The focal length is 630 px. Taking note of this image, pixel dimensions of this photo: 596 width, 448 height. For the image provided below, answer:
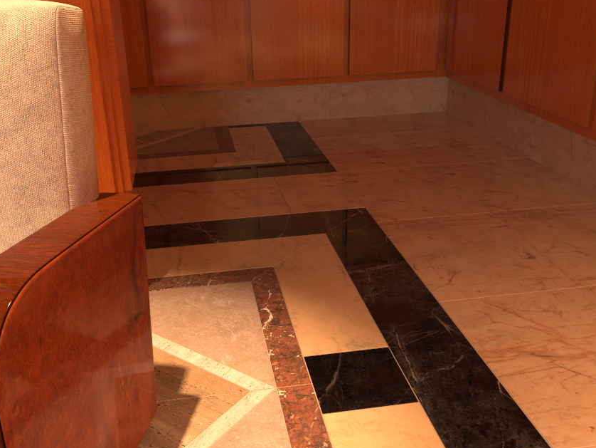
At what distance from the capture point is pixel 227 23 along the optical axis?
3.84 meters

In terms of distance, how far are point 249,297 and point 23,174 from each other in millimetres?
994

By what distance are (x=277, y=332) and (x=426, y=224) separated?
0.98m

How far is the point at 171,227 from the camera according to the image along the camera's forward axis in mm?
2590

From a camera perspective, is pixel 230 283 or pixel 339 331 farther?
pixel 230 283

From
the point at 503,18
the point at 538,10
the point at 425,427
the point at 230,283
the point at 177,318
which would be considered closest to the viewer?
the point at 425,427

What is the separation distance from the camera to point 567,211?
8.81 ft

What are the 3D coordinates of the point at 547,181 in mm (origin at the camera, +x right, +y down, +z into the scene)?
(1183, -203, 3029)

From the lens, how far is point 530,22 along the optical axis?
3141 millimetres

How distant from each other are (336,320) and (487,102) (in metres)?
2.34

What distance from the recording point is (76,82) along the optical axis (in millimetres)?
1197

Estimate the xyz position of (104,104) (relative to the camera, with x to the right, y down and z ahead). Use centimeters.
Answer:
(-56, -34, 179)

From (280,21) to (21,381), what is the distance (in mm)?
3344

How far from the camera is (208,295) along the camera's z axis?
2071 millimetres

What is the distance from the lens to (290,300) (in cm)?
203

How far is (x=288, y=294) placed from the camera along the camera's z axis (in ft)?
6.79

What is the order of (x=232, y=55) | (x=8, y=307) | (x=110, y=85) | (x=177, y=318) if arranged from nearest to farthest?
1. (x=8, y=307)
2. (x=110, y=85)
3. (x=177, y=318)
4. (x=232, y=55)

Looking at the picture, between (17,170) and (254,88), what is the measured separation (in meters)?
2.99

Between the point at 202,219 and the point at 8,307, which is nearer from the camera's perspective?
the point at 8,307

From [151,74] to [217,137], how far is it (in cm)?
58

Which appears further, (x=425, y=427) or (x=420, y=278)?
(x=420, y=278)

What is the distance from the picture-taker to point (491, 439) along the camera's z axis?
145 centimetres

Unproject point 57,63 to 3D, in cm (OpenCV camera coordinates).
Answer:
(-45, -30, 116)
